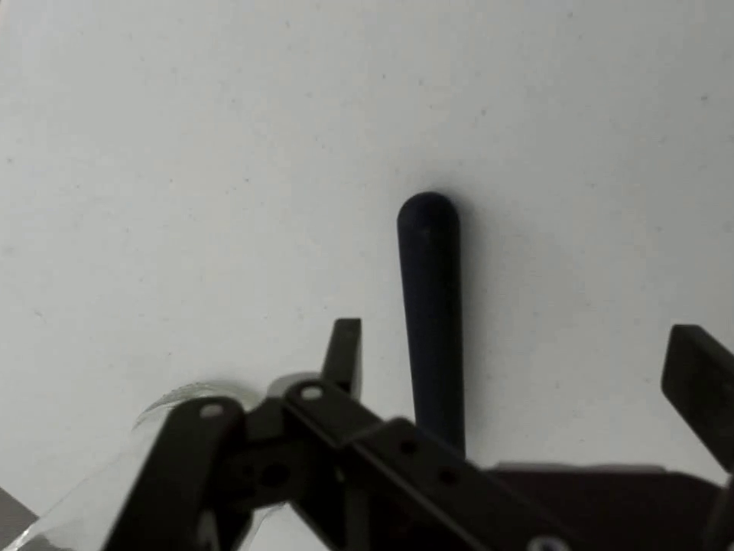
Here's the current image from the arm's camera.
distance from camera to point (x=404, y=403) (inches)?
10.7
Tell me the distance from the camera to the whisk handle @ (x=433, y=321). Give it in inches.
8.8
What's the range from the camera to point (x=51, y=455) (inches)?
15.8
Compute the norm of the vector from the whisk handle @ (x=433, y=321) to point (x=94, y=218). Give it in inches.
7.0
